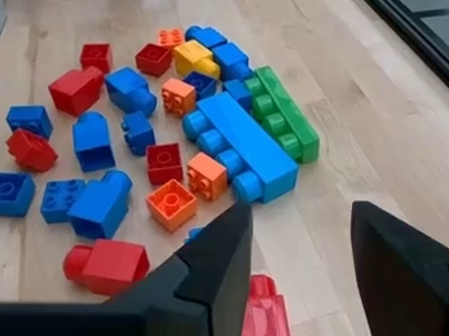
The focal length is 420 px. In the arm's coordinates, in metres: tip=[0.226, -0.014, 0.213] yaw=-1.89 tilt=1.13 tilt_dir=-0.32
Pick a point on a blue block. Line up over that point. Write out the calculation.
Blue block: pixel (7, 195)
Where the gripper would land: below the picture
Offset right in the picture ≈ -0.228 m
Offset up in the picture ≈ 0.151 m
Picture right, in the arm's axes = (cos(yaw), sin(yaw)) = (cos(-1.89), sin(-1.89)) = (-0.314, -0.949)
Picture up, in the arm's axes = (-sin(yaw), cos(yaw)) = (0.949, -0.314)
Move = offset right · picture right + offset up · picture up = -0.228 · (-0.314, -0.949) + 0.151 · (0.949, -0.314) = (0.215, 0.169) m
Target = tip + move = (0.226, -0.014) + (0.215, 0.169) = (0.441, 0.155) m
Distance to move = √(0.215² + 0.169²) = 0.273 m
Lined up already (within 0.02 m)? 0.273 ≥ 0.02, so no
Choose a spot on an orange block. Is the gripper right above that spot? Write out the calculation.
Orange block: pixel (171, 200)
Where the gripper would land: below the picture
Offset right in the picture ≈ -0.090 m
Offset up in the picture ≈ 0.159 m
Picture right, in the arm's axes = (cos(yaw), sin(yaw)) = (cos(-1.89), sin(-1.89)) = (-0.314, -0.949)
Picture up, in the arm's axes = (-sin(yaw), cos(yaw)) = (0.949, -0.314)
Move = offset right · picture right + offset up · picture up = -0.090 · (-0.314, -0.949) + 0.159 · (0.949, -0.314) = (0.179, 0.035) m
Target = tip + move = (0.226, -0.014) + (0.179, 0.035) = (0.405, 0.021) m
Distance to move = √(0.179² + 0.035²) = 0.182 m
Lined up (within 0.02 m)? 0.182 ≥ 0.02, so no
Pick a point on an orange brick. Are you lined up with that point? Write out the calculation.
Orange brick: pixel (176, 91)
Where the gripper would land: below the picture
Offset right in the picture ≈ -0.102 m
Offset up in the picture ≈ 0.289 m
Picture right, in the arm's axes = (cos(yaw), sin(yaw)) = (cos(-1.89), sin(-1.89)) = (-0.314, -0.949)
Picture up, in the arm's axes = (-sin(yaw), cos(yaw)) = (0.949, -0.314)
Move = offset right · picture right + offset up · picture up = -0.102 · (-0.314, -0.949) + 0.289 · (0.949, -0.314) = (0.306, 0.006) m
Target = tip + move = (0.226, -0.014) + (0.306, 0.006) = (0.532, -0.008) m
Distance to move = √(0.306² + 0.006²) = 0.306 m
Lined up (within 0.02 m)? 0.306 ≥ 0.02, so no
